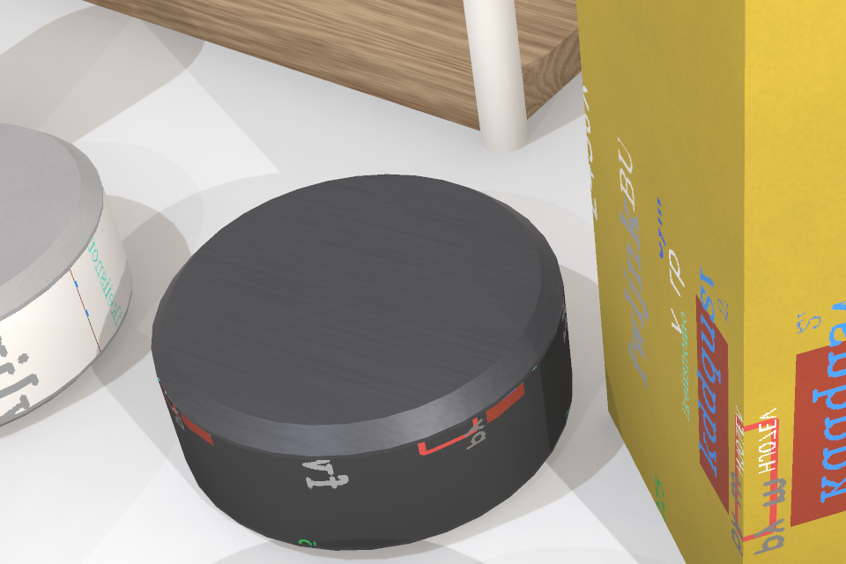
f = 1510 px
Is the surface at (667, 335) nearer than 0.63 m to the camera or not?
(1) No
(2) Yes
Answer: 2
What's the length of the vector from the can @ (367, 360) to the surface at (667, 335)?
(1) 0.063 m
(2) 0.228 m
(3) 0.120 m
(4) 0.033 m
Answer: 1
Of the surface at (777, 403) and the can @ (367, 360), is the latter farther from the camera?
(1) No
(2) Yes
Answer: 2
